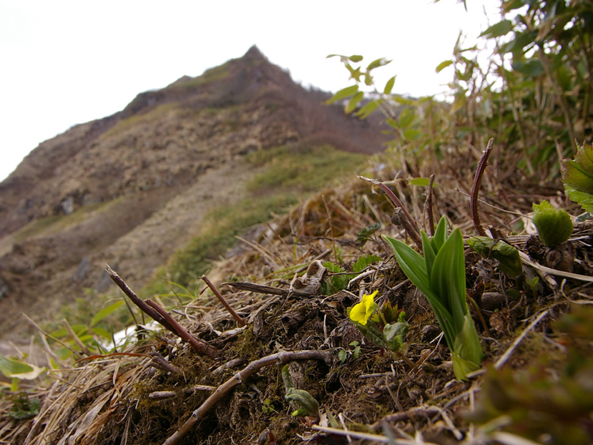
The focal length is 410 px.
The green leaf at (x=13, y=366) — depth? Reply in plain English.

Close to 55.6 cm.

Based on this photo, what's the distance between the green leaf at (x=13, y=366) and the young plant sprout at (x=445, y=292)? Reply in plain English.

It comes to 55.4 cm.

The spot at (x=307, y=416) — depth? Reply in plain English.

The depth is 29.3 cm.

Give an estimate of the distance between the spot at (x=550, y=125) and the spot at (x=442, y=297). Reply in plain English.

Best guess: 55.4 cm.

i need the depth for the young plant sprout at (x=445, y=292)
Reply in plain English.

26.7 cm.

